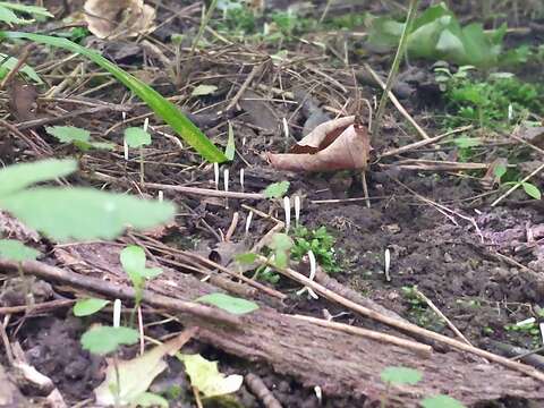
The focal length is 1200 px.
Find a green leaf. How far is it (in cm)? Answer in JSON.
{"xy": [229, 303], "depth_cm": 62.9}
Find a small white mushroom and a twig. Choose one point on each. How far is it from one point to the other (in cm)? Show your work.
Small white mushroom: pixel (287, 212), depth ≈ 75.6 cm
Twig: pixel (186, 188), depth ≈ 77.2 cm
Offset in the image plane ≈ 6.7 cm
Depth offset = 77.2 − 75.6 = 1.6 cm
Distance = √(offset in the image plane² + depth offset²) = √(6.7² + 1.6²) = 6.9 cm
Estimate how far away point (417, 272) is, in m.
0.732
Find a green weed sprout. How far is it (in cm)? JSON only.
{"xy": [137, 272], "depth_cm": 62.9}
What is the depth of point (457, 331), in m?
0.682
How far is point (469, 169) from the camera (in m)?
0.856
